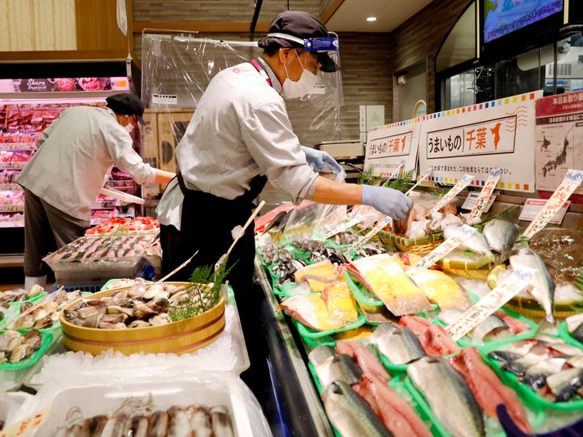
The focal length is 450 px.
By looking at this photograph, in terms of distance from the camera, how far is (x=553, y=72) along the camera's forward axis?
591 cm

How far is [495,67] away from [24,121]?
700 cm

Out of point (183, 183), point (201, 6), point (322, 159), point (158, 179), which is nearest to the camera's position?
point (183, 183)

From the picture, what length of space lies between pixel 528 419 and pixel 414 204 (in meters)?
1.89

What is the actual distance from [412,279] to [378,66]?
9351 millimetres

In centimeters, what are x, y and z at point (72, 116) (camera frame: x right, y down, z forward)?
(-203, -94, 424)

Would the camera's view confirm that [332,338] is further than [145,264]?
No

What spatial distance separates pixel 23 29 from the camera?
20.6ft

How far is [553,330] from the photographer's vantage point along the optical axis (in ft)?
4.18

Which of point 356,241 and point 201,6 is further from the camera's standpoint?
point 201,6

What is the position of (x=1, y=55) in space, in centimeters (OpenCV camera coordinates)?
(-390, -220, 617)

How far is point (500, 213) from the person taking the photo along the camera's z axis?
6.94 ft

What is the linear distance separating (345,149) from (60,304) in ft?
12.0

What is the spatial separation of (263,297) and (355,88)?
8.67 meters

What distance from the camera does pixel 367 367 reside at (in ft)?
3.94

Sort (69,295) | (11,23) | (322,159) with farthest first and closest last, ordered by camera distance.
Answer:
(11,23), (322,159), (69,295)

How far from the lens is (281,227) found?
10.9ft

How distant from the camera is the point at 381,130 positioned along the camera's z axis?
3.74 m

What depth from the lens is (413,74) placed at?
960 cm

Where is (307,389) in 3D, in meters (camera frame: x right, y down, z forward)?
(0.04, 0.47, 1.25)

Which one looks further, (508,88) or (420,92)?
(420,92)

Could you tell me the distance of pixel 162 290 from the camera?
1809mm

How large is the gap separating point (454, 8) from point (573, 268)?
7354 millimetres
